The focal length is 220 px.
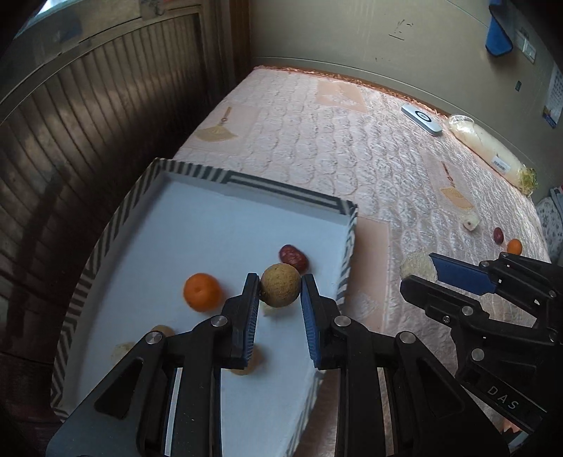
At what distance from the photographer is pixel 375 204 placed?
9.21 inches

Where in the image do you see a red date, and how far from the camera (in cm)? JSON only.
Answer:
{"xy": [294, 255], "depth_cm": 18.1}

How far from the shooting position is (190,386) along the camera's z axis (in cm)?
4.7

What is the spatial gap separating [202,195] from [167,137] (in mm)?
282

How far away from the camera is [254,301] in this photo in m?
0.097

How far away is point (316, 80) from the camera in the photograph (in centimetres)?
41.6

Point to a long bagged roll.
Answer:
(488,155)

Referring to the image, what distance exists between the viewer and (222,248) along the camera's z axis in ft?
0.657

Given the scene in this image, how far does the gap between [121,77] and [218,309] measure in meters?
0.371

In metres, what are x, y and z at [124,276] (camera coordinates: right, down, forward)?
(-0.158, 0.048, 0.178)

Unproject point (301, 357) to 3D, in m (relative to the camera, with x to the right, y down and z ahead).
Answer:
(0.019, 0.103, 0.153)

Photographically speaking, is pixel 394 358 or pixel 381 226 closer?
pixel 394 358

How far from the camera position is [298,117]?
0.323 m

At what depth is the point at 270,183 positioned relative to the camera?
0.199 metres

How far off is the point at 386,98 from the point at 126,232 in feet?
1.853

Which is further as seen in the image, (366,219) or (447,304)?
(366,219)

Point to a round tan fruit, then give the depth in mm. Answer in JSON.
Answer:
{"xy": [280, 285], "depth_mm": 110}

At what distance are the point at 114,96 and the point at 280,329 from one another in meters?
0.390

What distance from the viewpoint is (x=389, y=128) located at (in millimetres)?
326
